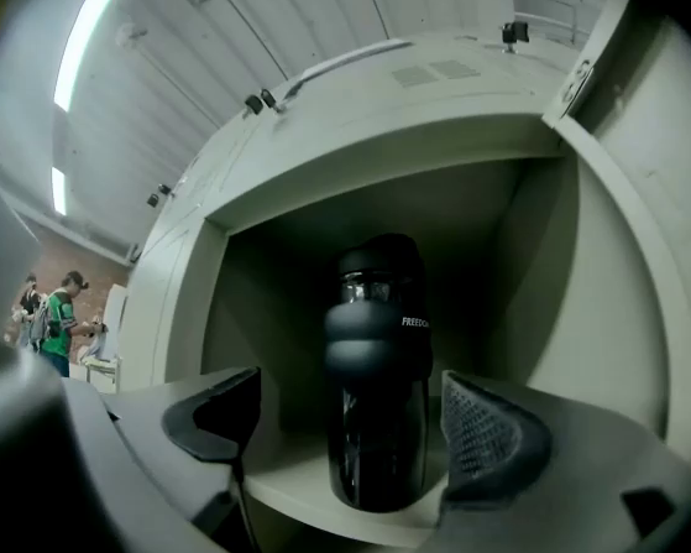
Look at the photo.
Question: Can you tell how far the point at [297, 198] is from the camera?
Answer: The camera is 4.9 inches from the point at [297, 198].

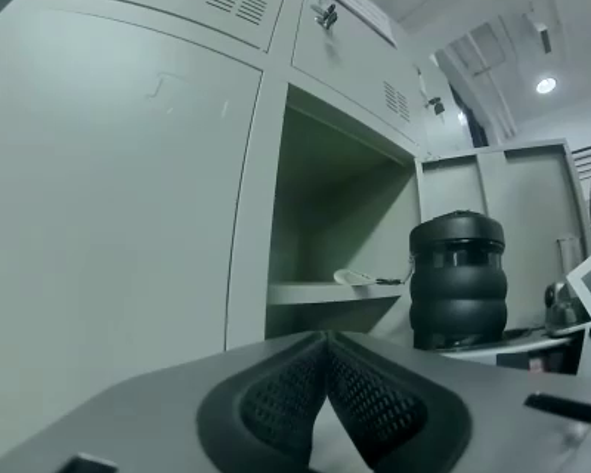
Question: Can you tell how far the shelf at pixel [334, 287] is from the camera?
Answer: The camera is 10.6 inches from the shelf at pixel [334, 287].

